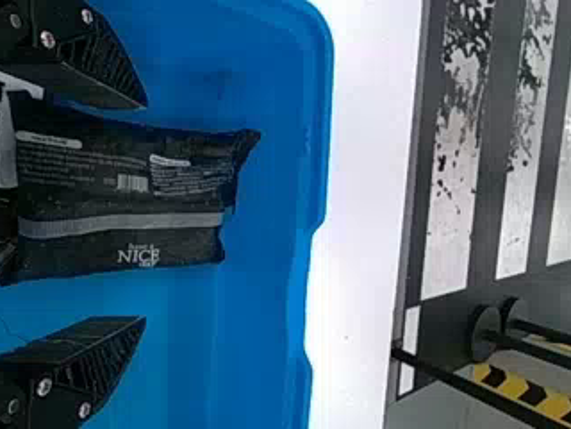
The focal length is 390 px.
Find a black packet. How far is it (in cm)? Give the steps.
Pixel: (127, 185)
Edge pixels: (19, 190), (222, 219)
Apparent size = sqrt((222 - 19)^2 + (219 - 190)^2) = 205 px
Real size: about 10.1 cm
Distance from the camera = focal length * real size / apparent size = 390 * 10.1 / 205 = 19.2 cm
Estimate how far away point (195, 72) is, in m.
0.24
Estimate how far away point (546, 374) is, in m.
2.05
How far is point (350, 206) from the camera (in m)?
0.34
